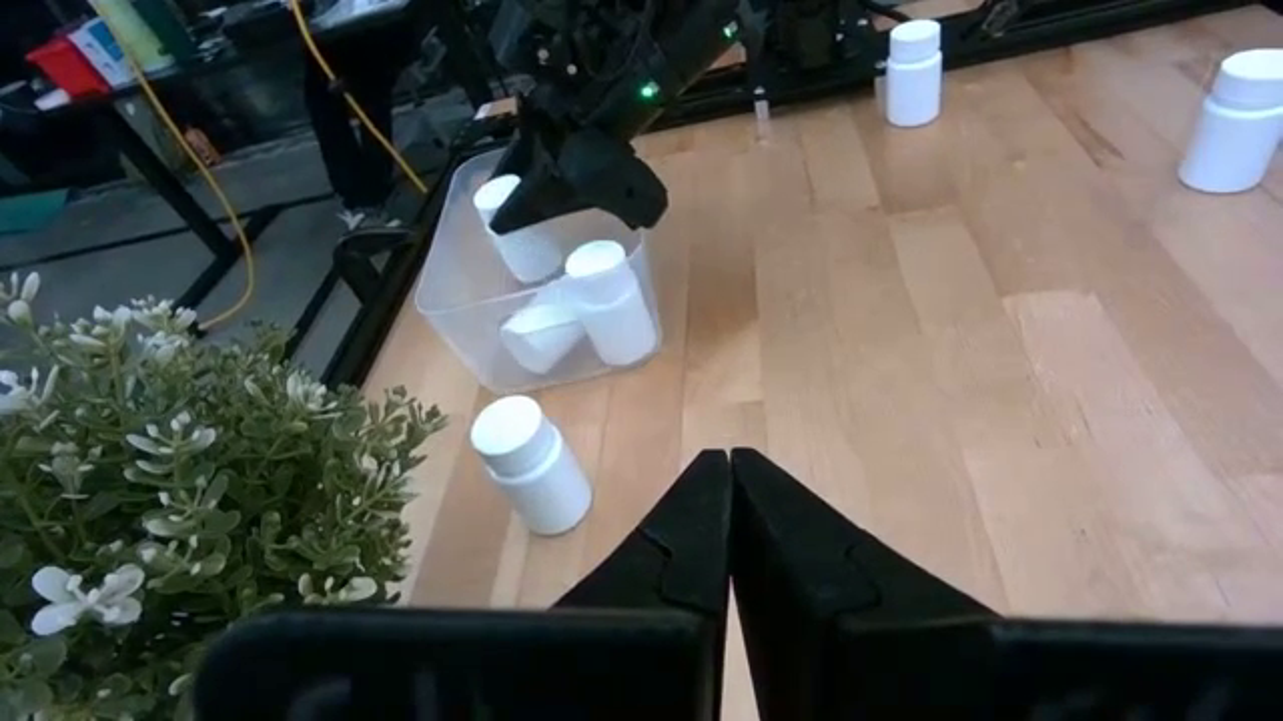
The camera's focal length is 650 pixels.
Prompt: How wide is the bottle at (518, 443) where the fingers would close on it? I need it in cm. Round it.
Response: 4cm

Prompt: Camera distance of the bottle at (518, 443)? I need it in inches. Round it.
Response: 12in

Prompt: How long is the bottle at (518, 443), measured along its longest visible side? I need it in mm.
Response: 77mm

